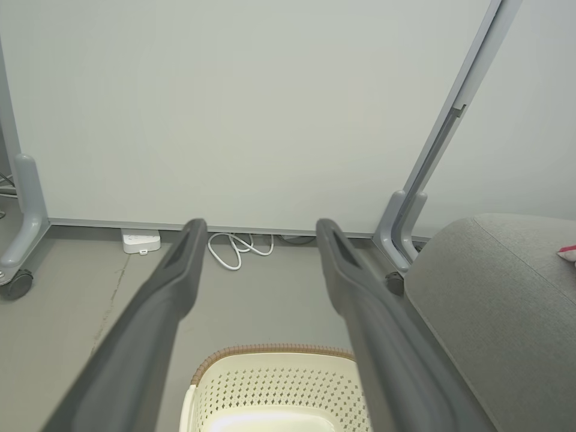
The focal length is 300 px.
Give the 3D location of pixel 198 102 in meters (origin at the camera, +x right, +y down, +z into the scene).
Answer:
(-0.190, -0.243, 0.608)

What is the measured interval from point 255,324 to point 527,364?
18.91 inches

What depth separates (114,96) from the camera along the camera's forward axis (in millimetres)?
563

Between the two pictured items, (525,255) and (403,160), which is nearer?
(525,255)

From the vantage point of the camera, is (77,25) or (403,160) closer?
(77,25)

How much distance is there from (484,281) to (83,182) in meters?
0.845

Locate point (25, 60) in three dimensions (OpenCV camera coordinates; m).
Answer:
(-0.491, -0.291, 0.491)

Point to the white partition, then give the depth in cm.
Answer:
(222,108), 62.6 cm

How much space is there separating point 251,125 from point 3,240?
2.281ft

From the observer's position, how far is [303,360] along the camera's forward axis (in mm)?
474

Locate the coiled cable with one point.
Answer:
[237, 248]

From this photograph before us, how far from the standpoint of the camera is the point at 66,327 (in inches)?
21.58

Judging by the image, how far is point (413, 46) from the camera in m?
0.644

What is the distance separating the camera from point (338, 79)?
0.648m

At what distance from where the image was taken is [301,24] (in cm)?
56.8

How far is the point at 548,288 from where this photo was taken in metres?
0.437

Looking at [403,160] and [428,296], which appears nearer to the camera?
[428,296]

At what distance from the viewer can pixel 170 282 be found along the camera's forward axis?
0.251ft

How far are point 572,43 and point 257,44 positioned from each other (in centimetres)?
78.4
